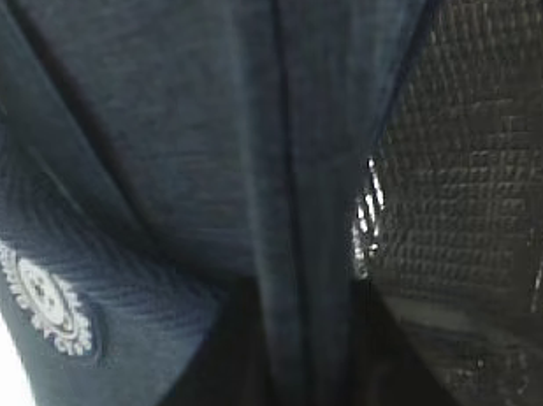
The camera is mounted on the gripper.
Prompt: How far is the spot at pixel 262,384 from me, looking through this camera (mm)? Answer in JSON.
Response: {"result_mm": 96}

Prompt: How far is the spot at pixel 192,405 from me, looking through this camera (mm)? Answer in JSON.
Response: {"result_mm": 89}

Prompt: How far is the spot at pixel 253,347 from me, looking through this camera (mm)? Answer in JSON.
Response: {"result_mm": 100}

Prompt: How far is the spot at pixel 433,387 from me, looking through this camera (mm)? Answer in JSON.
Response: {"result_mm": 92}

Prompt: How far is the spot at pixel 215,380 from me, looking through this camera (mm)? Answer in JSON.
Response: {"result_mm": 94}

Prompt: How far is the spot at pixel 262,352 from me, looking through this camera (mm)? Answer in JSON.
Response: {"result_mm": 102}

